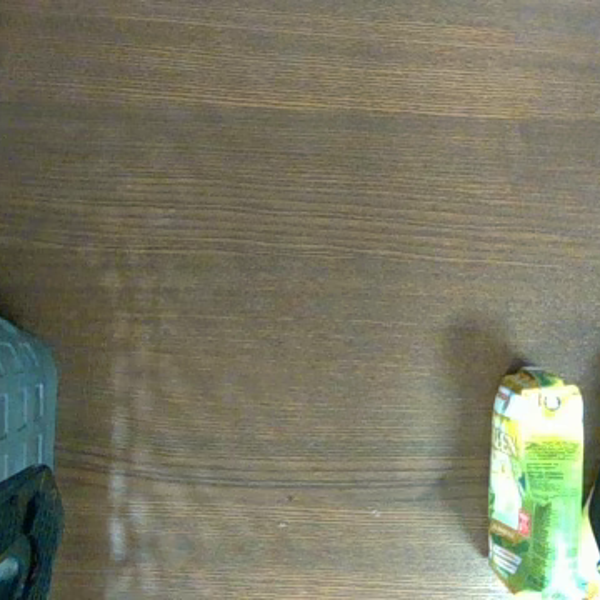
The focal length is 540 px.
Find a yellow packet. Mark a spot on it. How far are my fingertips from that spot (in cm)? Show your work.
Where the fingertips would meet: at (325, 492), depth ≈ 9.5 cm
Yellow packet: at (537, 422), depth ≈ 33.3 cm
Forward = object depth - fingertip depth = 33.3 - 9.5 = 23.8 cm
Right of the fingertips ≈ 12.8 cm
Down from the fingertips ≈ 4.1 cm
Total distance = √(forward² + right² + down²) = √(23.8² + 12.8² + 4.1²) = 27.3 cm
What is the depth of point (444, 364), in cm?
38.6
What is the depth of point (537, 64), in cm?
39.2
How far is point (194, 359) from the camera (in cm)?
38.5
